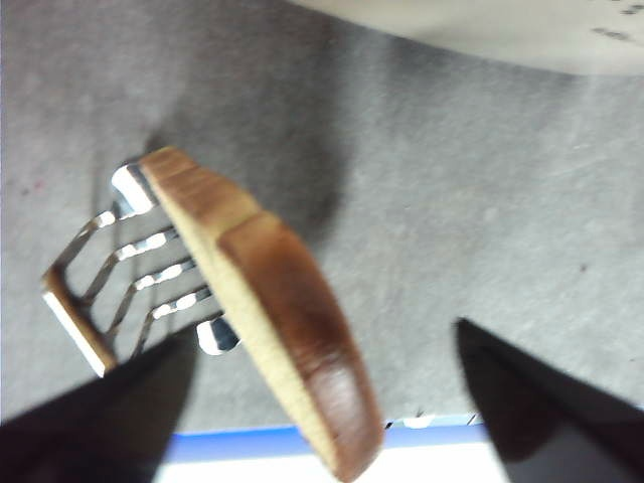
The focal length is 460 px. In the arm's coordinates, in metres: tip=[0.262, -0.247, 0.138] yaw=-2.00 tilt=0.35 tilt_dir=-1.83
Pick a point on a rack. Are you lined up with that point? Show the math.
Rack: pixel (122, 292)
Where the gripper would land: (329, 334)
Error right in the picture ~ -0.066 m
Error up in the picture ~ -0.030 m (as if seen from straight overhead; perspective puts the point's pixel above the landing spot)
Picture right, in the arm's axes = (cos(yaw), sin(yaw)) = (cos(-2.00), sin(-2.00)) = (-0.416, -0.909)
Picture up, in the arm's axes = (-sin(yaw), cos(yaw)) = (0.909, -0.416)
Move = error right * picture right + error up * picture up = -0.066 * (-0.416, -0.909) + (-0.030) * (0.909, -0.416) = (0.000, 0.072) m
Goal = tip + move = (0.262, -0.247) + (0.000, 0.072) = (0.262, -0.175) m
Length of the move = sqrt(0.000**2 + 0.072**2) = 0.072 m
Lined up (within 0.02 m)? 0.072 >= 0.02, so no
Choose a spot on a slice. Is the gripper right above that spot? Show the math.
Slice: pixel (273, 303)
Where the gripper would land: (329, 334)
Error right in the picture ~ -0.020 m
Error up in the picture ~ 0.022 m
Picture right, in the arm's axes = (cos(yaw), sin(yaw)) = (cos(-2.00), sin(-2.00)) = (-0.416, -0.909)
Picture up, in the arm's axes = (-sin(yaw), cos(yaw)) = (0.909, -0.416)
Move = error right * picture right + error up * picture up = -0.020 * (-0.416, -0.909) + 0.022 * (0.909, -0.416) = (0.028, 0.009) m
Goal = tip + move = (0.262, -0.247) + (0.028, 0.009) = (0.290, -0.238) m
Length of the move = sqrt(0.028**2 + 0.009**2) = 0.029 m
Lined up (within 0.02 m)? 0.029 >= 0.02, so no
